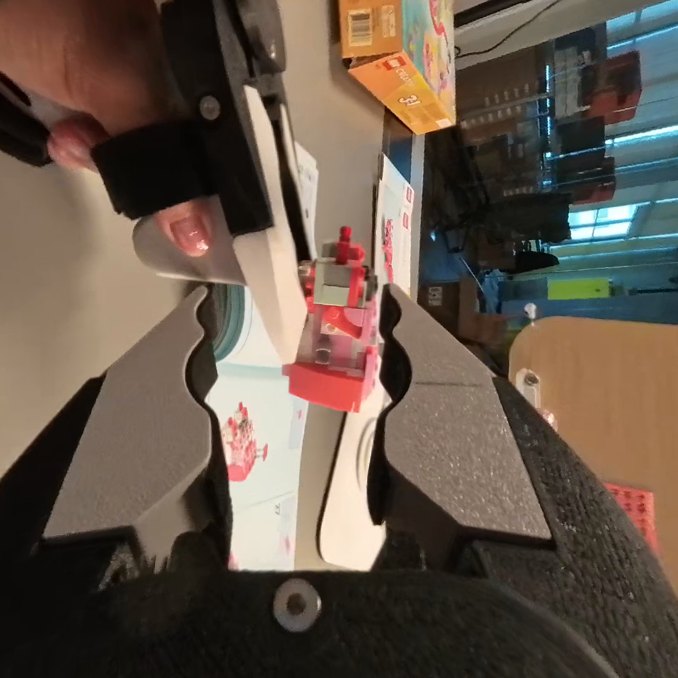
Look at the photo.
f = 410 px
viewer distance to the toy box at column 397, row 13: 38.5 centimetres
more distant: the model at column 340, row 342 or pixel column 667, row 104: Pixel column 667, row 104
camera depth of pixel column 614, row 98: 343.6 centimetres
measured depth of pixel column 602, row 58: 314.2 centimetres
3D distance between the toy box at column 397, row 13 and the model at column 340, row 342: 38.7 centimetres
pixel column 309, row 55 camera depth: 35.7 centimetres
